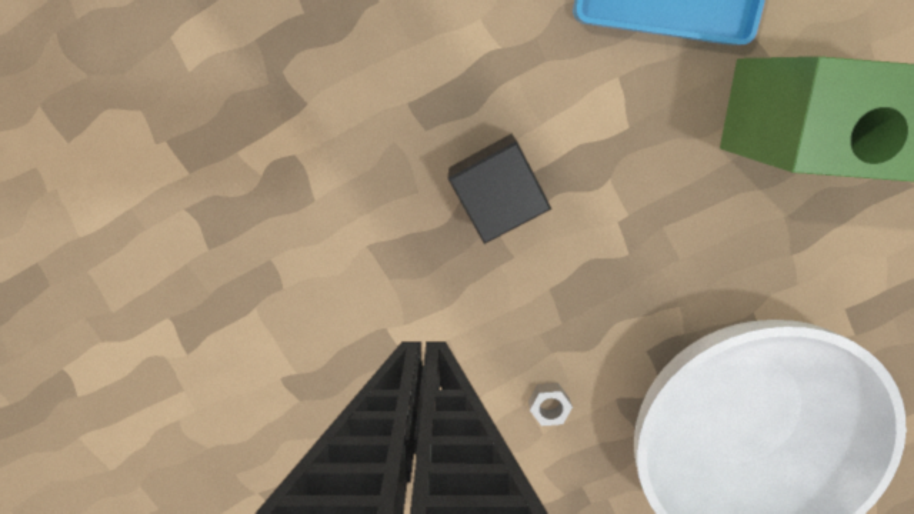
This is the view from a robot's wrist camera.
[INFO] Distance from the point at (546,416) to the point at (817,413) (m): 0.142
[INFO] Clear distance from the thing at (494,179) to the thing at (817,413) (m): 0.096
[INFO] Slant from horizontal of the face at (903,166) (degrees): 0
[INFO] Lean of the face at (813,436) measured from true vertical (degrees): 61
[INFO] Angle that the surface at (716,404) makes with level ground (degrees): 0
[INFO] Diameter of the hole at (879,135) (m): 0.021
